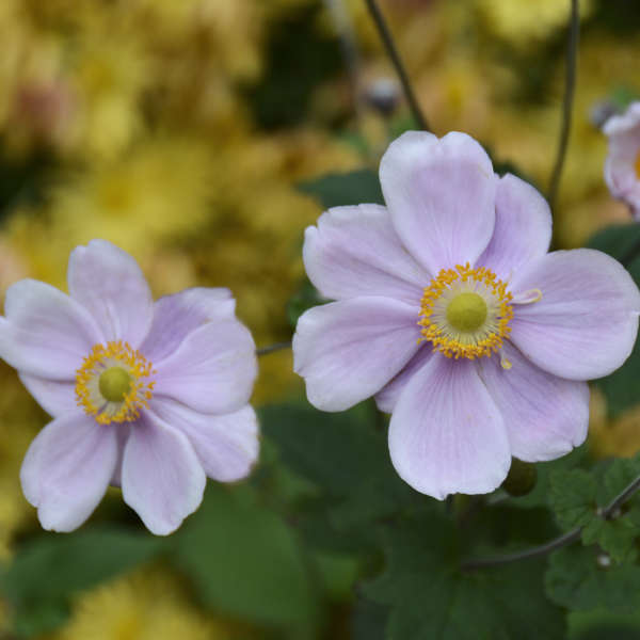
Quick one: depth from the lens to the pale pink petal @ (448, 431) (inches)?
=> 10
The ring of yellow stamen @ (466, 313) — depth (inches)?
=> 10
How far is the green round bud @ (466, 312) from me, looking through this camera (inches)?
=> 10
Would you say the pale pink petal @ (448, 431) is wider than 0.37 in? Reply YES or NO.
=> YES
